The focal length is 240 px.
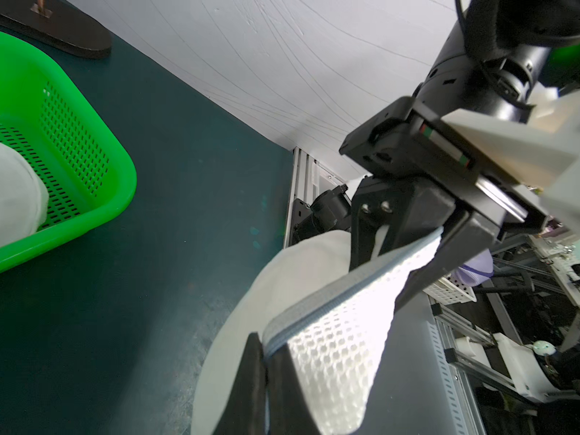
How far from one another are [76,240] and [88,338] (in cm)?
11.1

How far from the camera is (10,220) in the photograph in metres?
0.221

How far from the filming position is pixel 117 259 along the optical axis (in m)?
0.300

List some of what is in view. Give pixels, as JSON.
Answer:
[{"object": "mesh", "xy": [337, 339]}]

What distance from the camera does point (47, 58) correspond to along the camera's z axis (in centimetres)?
26.8

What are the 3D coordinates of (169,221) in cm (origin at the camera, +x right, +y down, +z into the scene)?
(-19.2, 0.5, 37.0)

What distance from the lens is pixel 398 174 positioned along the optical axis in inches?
5.69

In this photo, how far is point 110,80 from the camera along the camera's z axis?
16.87 inches

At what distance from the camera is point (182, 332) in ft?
1.020

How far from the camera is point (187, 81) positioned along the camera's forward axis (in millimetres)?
604

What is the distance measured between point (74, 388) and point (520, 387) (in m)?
1.042

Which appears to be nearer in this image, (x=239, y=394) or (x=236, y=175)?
(x=239, y=394)

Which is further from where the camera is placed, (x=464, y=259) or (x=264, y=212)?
(x=264, y=212)

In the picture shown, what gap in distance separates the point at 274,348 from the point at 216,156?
1.569 feet

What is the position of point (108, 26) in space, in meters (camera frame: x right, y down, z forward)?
(-0.427, -0.421, 0.521)

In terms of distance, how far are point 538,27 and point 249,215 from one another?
1.359ft

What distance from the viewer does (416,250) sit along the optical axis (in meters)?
0.115

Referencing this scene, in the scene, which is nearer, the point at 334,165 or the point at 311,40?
the point at 311,40
